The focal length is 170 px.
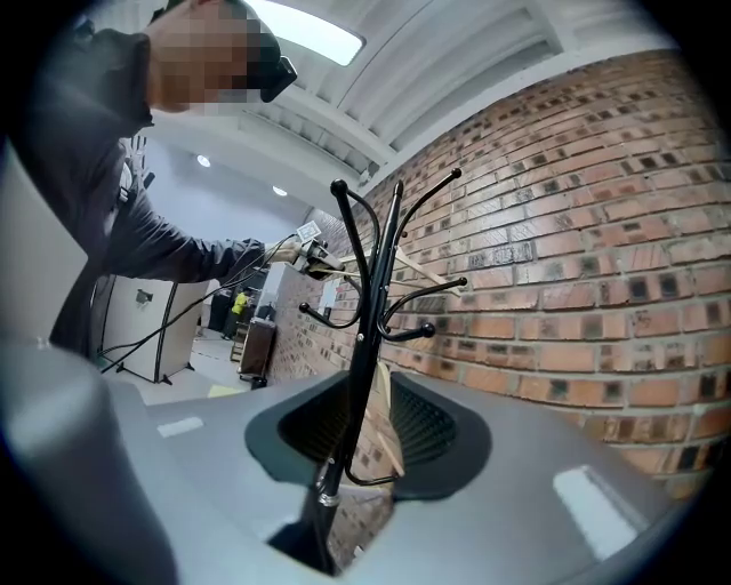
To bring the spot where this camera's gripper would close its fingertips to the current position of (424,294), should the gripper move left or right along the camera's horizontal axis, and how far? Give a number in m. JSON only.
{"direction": "right", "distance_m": 0.124}

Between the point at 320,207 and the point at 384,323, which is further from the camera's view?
the point at 320,207

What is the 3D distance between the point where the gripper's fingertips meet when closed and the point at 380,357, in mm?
555

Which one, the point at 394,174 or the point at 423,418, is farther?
the point at 394,174

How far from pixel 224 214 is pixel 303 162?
9.582ft

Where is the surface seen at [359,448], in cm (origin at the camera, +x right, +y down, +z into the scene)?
(-3.3, 60.6, 51.9)

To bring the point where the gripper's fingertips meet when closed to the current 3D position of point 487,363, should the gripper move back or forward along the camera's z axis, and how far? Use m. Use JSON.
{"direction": "forward", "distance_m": 0.220}

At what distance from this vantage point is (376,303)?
31.3 centimetres

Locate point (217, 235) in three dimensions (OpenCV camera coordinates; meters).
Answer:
(-3.188, -1.138, 2.884)

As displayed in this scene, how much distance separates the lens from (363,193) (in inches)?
57.82

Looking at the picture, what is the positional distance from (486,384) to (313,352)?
1.117 m

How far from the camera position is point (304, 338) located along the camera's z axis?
4.768ft

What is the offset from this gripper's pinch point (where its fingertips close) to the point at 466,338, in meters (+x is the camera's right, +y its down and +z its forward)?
(0.255, 0.071, 0.284)

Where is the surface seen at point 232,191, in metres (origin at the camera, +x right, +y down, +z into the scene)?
(-2.958, -2.145, 2.884)

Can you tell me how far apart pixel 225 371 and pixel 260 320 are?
3.591 feet

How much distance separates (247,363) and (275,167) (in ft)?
9.188

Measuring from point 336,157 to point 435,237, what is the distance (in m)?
1.599

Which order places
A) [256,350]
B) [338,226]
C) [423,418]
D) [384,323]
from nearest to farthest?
[423,418]
[384,323]
[338,226]
[256,350]

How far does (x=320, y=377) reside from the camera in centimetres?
9.0

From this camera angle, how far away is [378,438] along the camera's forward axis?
1.563ft

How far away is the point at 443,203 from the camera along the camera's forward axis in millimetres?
608

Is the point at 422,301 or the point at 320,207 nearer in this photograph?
the point at 422,301

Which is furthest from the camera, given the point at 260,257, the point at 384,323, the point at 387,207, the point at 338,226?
the point at 338,226

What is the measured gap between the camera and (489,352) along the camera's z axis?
1.089 feet

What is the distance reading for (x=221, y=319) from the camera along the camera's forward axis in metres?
3.302

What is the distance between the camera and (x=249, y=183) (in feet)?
9.979

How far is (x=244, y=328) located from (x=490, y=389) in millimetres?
3846
